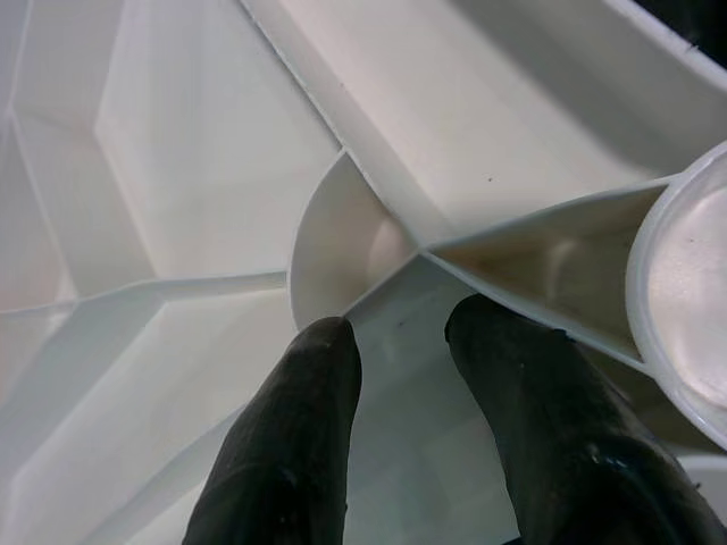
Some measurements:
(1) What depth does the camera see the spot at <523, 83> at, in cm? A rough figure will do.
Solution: The depth of the spot at <523, 83> is 12 cm.
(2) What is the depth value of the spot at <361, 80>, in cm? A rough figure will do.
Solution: The estimated depth of the spot at <361, 80> from the camera is 14 cm.
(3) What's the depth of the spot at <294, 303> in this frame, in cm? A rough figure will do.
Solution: Measured from the camera, the spot at <294, 303> is 12 cm away.
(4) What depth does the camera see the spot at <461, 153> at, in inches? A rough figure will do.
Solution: Looking through the camera, the spot at <461, 153> is about 5 in away.
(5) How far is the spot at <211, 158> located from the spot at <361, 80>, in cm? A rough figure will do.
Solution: The spot at <211, 158> and the spot at <361, 80> are 6 cm apart.
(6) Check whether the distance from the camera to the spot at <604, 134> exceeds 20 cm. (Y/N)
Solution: N
